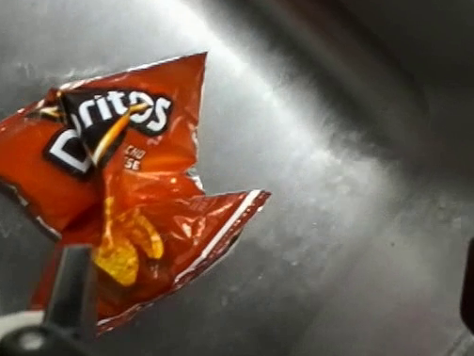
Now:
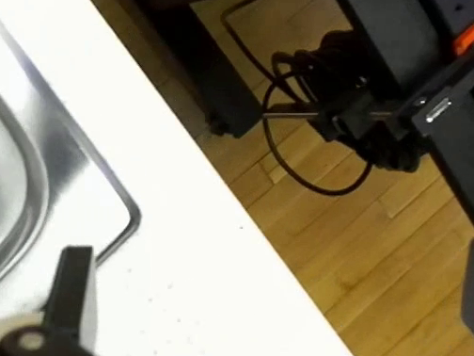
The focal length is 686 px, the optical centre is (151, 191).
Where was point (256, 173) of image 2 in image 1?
hidden
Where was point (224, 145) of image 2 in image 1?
hidden
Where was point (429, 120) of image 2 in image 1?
out of view
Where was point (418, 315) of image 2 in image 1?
out of view
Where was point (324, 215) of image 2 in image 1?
out of view
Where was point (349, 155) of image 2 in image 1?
out of view
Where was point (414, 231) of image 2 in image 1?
out of view
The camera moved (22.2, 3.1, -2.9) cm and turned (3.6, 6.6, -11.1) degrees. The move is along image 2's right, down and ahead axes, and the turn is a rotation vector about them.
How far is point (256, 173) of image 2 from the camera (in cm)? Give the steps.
In image 1: hidden, so can't triangulate
Depth by eye ≈ 133.6 cm
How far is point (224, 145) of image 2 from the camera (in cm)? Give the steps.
In image 1: hidden, so can't triangulate
Depth by eye ≈ 130.5 cm
